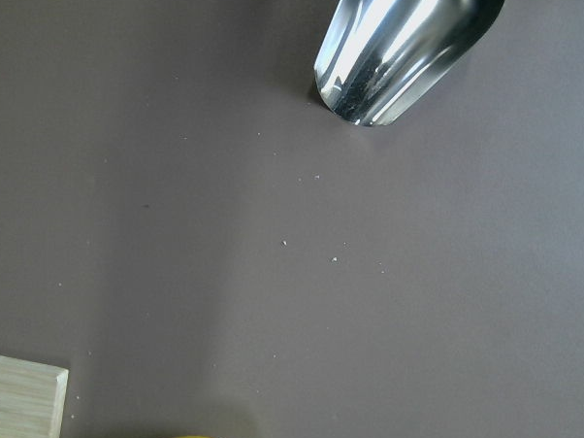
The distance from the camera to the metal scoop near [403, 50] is 0.308 m.
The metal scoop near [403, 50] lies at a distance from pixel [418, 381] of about 0.247 m.
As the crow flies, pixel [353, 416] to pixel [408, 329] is 0.081 m.
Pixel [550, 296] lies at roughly 0.344 m from the camera.
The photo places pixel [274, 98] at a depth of 0.332 m.
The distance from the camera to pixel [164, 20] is 0.328 m.
